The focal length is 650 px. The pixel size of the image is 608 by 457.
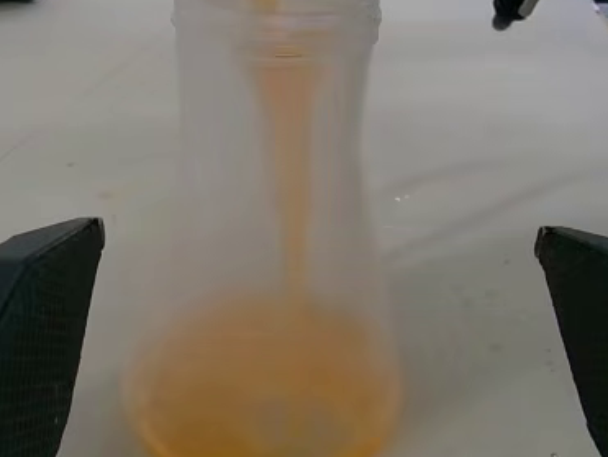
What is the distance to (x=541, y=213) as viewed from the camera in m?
0.322

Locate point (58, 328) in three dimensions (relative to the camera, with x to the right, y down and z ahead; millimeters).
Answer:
(-32, 13, 83)

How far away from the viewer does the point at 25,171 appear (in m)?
0.338

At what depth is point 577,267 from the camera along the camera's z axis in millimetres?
97

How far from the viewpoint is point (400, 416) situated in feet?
0.680

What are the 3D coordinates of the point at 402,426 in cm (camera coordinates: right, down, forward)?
(3.0, 6.1, 20.4)

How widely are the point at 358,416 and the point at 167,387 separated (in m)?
0.061

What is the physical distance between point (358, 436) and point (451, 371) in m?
0.045

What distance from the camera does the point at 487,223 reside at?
0.311 meters

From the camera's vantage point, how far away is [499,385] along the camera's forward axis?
22.1cm

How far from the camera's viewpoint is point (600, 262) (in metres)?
0.090

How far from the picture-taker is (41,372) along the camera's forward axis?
0.076m

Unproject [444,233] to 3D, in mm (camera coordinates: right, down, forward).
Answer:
(64, 2, 302)

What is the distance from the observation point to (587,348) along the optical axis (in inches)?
3.67

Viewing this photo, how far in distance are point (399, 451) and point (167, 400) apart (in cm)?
7.3
